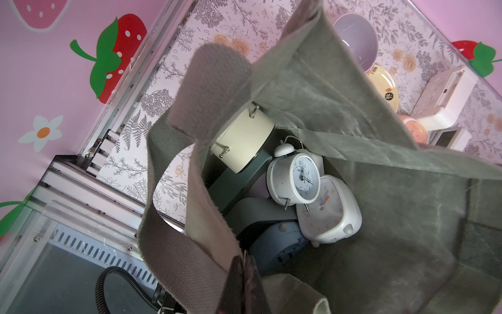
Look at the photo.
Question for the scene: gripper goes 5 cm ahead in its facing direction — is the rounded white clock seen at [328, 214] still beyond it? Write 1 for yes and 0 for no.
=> 1
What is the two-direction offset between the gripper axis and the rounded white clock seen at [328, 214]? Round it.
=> right by 5 in; down by 3 in
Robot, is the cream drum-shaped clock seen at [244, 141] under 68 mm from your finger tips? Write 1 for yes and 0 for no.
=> 0
